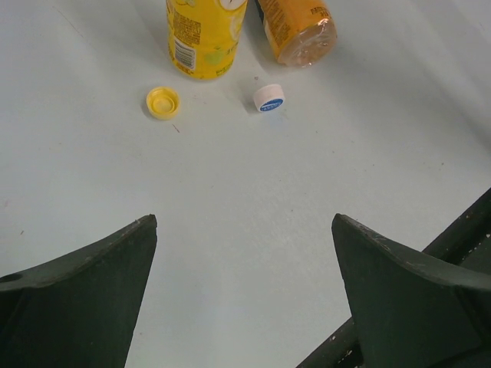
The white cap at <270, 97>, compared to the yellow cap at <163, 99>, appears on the right side in the image.
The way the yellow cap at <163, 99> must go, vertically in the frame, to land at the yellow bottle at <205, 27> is up.
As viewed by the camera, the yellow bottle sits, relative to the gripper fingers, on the left.
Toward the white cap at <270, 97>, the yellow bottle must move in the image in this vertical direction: down.
